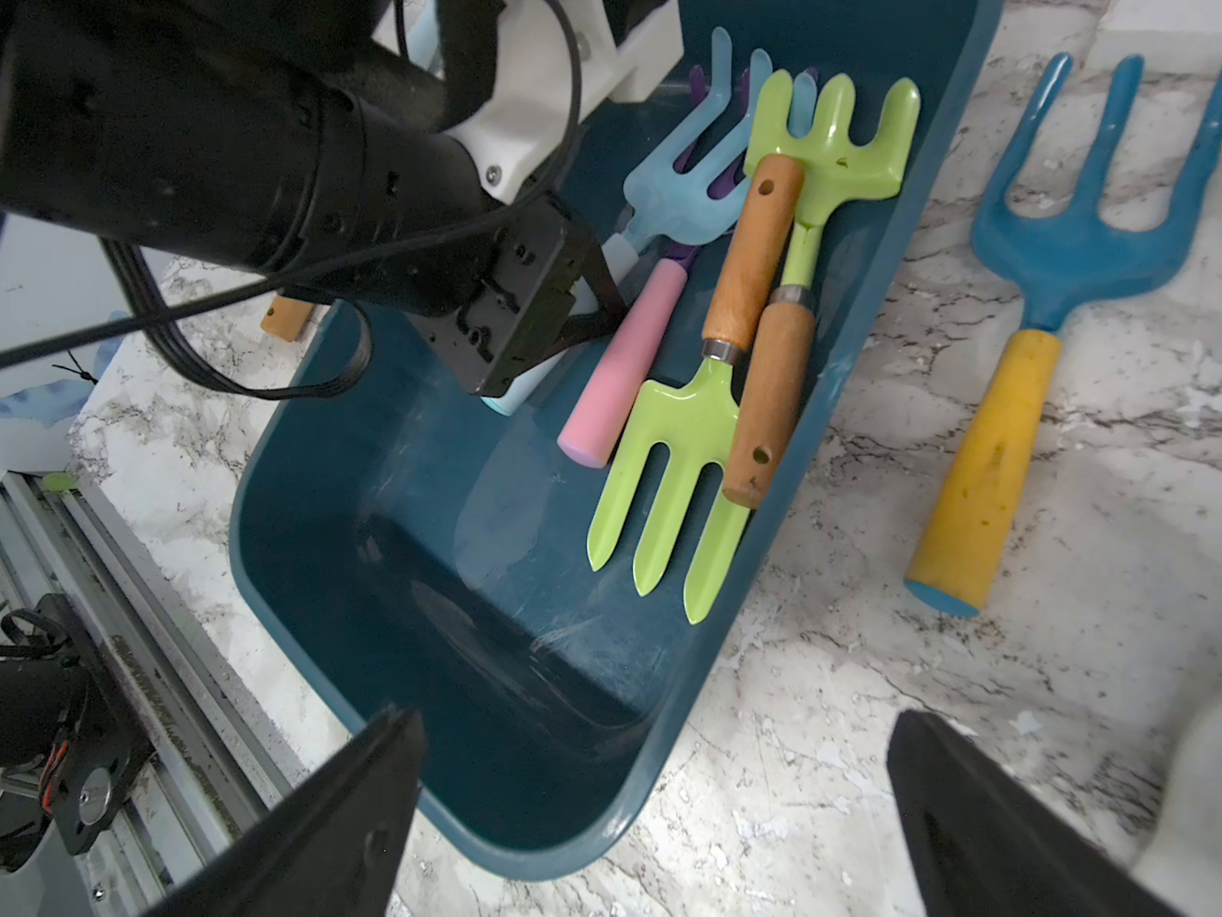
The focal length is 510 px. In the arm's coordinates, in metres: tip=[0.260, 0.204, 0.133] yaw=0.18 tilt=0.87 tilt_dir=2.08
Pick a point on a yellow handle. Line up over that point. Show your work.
Yellow handle: pixel (961, 549)
Spot straight below the gripper: (756, 696)
Offset right in the image ~ 0.076 m
Offset up in the image ~ 0.047 m
Image right, in the arm's axes = (cos(yaw), sin(yaw)) = (cos(0.18), sin(0.18)) = (0.984, 0.179)
Image up, in the arm's axes = (-sin(yaw), cos(yaw)) = (-0.179, 0.984)
Move = offset right * image right + offset up * image up = 0.076 * (0.984, 0.179) + 0.047 * (-0.179, 0.984) = (0.066, 0.060) m
Goal = tip + move = (0.260, 0.204) + (0.066, 0.060) = (0.326, 0.264) m
Length of the move = sqrt(0.066**2 + 0.060**2) = 0.089 m
Already lined up (within 0.02 m)? 0.089 >= 0.02, so no
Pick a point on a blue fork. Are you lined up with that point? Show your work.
Blue fork: pixel (1073, 259)
Spot straight below the gripper: (756, 696)
Offset right in the image ~ 0.133 m
Offset up in the image ~ 0.149 m
Image right, in the arm's axes = (cos(yaw), sin(yaw)) = (cos(0.18), sin(0.18)) = (0.984, 0.179)
Image up, in the arm's axes = (-sin(yaw), cos(yaw)) = (-0.179, 0.984)
Move = offset right * image right + offset up * image up = 0.133 * (0.984, 0.179) + 0.149 * (-0.179, 0.984) = (0.104, 0.170) m
Goal = tip + move = (0.260, 0.204) + (0.104, 0.170) = (0.364, 0.374) m
Length of the move = sqrt(0.104**2 + 0.170**2) = 0.199 m
Lined up (within 0.02 m)? 0.199 >= 0.02, so no
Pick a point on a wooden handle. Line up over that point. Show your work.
Wooden handle: pixel (767, 215)
Spot straight below the gripper: (756, 696)
Offset right in the image ~ 0.024 m
Offset up in the image ~ 0.178 m
Image right, in the arm's axes = (cos(yaw), sin(yaw)) = (cos(0.18), sin(0.18)) = (0.984, 0.179)
Image up, in the arm's axes = (-sin(yaw), cos(yaw)) = (-0.179, 0.984)
Move = offset right * image right + offset up * image up = 0.024 * (0.984, 0.179) + 0.178 * (-0.179, 0.984) = (-0.008, 0.179) m
Goal = tip + move = (0.260, 0.204) + (-0.008, 0.179) = (0.252, 0.383) m
Length of the move = sqrt((-0.008)**2 + 0.179**2) = 0.179 m
Already lined up (within 0.02 m)? 0.179 >= 0.02, so no
